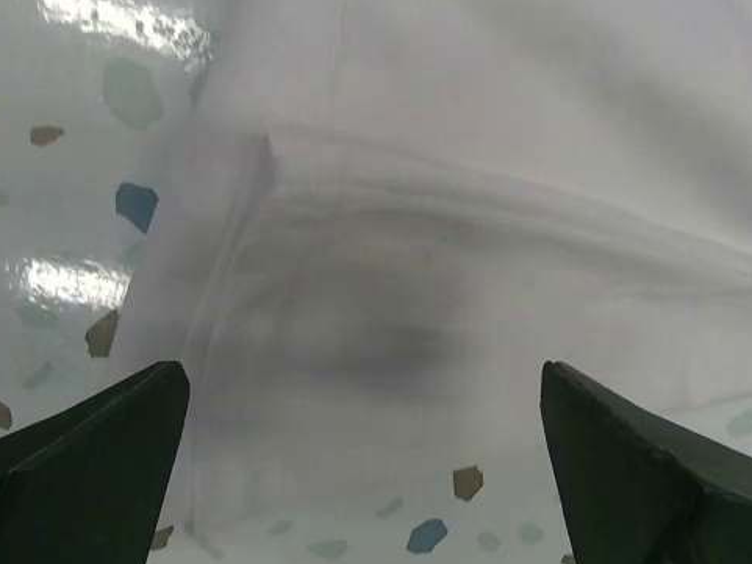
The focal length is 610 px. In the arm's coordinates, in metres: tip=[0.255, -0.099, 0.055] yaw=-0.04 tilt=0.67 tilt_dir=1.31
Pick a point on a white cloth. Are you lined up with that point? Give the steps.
White cloth: pixel (637, 89)
Going straight down, the gripper lands at: (341, 325)
Error right in the picture ≈ 0.095 m
Error up in the picture ≈ 0.075 m
Picture right, in the arm's axes = (cos(yaw), sin(yaw)) = (cos(-0.04), sin(-0.04)) = (0.999, -0.040)
Picture up, in the arm's axes = (-sin(yaw), cos(yaw)) = (0.040, 0.999)
Move = error right × picture right + error up × picture up = 0.095 × (0.999, -0.040) + 0.075 × (0.040, 0.999) = (0.098, 0.071) m
Goal = tip + move = (0.255, -0.099) + (0.098, 0.071) = (0.353, -0.028) m
Distance to move = √(0.098² + 0.071²) = 0.121 m
Lined up (within 0.02 m)? 0.121 ≥ 0.02, so no
